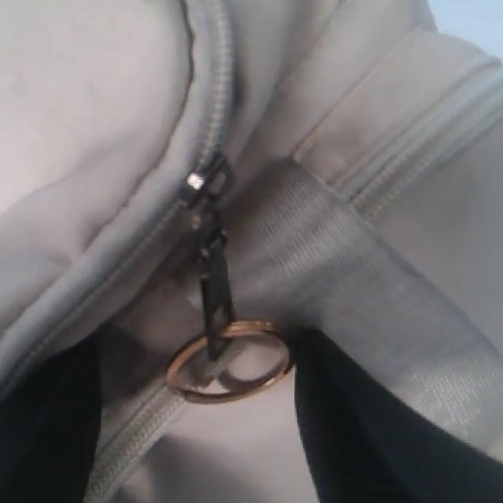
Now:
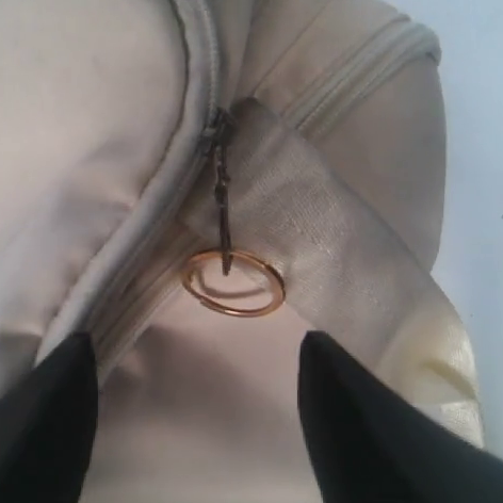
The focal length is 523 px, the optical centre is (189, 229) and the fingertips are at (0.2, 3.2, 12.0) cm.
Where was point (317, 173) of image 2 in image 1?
[375, 259]
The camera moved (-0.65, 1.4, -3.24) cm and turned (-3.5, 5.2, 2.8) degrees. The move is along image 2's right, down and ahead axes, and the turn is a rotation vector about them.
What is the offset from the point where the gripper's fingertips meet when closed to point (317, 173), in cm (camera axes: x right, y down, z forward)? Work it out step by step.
Same point in image 1: (375, 259)
Lens distortion: small
With the camera's turn undone = (375, 259) rotated by (3.5, -5.2, -2.8) degrees = (323, 219)
Disparity in y = 219 − 173 = 46 px
Pixels from centre = 219 − 229 = -10 px
Depth = (focal length × move down − pixels from centre × move ahead) / disparity = (523 × 1.4 − (-10) × (-3.24)) / 46 = (732.2 − 32.4) / 46 = 699.8 / 46 = 15.2 cm
Right of the camera = (x − centre x) × depth / focal length = (317 − 189) × 15.2 / 523 = 3.7 cm
Down from the camera = (y − centre y) × depth / focal length = (173 − 229) × 15.2 / 523 = -1.6 cm
Offset = (right, down, depth) − fingertips = (3.7, -1.6, 15.2) − (0.2, 3.2, 12.0) = (3.5, -4.8, 3.2) cm
Would closing now pinch that exact spot? no
